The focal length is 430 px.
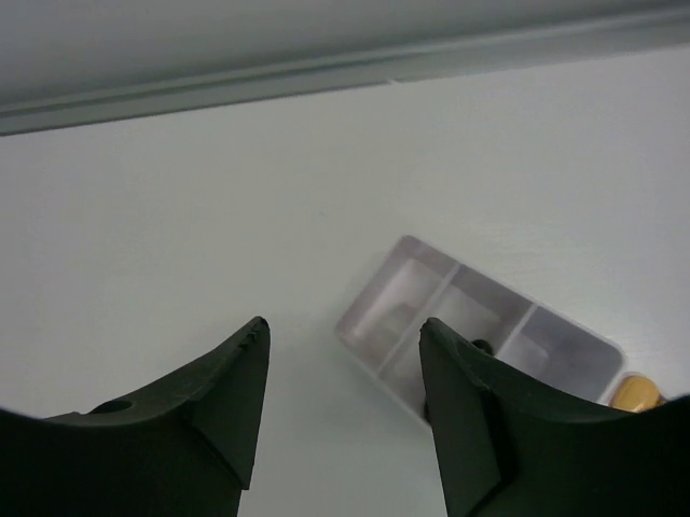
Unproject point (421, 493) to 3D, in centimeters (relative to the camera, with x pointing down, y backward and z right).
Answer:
(18.2, -32.8, 5.5)

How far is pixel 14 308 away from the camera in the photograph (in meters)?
0.437

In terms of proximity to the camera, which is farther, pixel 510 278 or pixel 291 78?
pixel 291 78

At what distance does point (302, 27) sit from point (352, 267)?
0.831 feet

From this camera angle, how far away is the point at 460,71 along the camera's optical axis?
1.329ft

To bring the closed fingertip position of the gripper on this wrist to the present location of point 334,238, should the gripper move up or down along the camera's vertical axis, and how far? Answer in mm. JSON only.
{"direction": "up", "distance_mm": 44}

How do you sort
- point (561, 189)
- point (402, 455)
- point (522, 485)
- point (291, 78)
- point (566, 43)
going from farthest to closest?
point (291, 78) > point (566, 43) > point (561, 189) > point (402, 455) > point (522, 485)

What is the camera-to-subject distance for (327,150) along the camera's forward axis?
1.340 ft

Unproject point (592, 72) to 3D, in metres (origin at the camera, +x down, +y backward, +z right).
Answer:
(-0.169, -0.376, 0.217)

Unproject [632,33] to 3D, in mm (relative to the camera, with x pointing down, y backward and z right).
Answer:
(-208, -383, 258)

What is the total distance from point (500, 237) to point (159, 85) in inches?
16.15

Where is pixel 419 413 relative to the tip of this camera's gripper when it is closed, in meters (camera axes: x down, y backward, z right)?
(0.065, -0.098, 0.043)

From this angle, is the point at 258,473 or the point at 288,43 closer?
the point at 258,473

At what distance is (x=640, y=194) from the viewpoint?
0.346 meters

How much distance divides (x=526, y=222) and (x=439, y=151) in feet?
0.329

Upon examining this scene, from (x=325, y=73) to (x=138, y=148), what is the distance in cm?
21.4

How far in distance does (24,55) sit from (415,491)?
1.968 ft

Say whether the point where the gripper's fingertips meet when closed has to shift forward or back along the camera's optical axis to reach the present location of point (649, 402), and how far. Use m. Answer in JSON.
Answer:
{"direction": "forward", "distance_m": 0.045}

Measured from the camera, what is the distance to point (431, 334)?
0.418 ft

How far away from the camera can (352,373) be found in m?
0.358

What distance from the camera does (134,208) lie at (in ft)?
1.430

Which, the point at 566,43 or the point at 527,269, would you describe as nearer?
the point at 527,269

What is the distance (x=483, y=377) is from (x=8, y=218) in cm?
55.9

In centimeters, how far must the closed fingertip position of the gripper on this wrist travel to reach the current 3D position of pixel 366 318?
20.4

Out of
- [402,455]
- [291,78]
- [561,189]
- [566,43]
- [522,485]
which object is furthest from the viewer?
[291,78]

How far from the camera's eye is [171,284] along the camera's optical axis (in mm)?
408

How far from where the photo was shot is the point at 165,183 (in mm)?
435
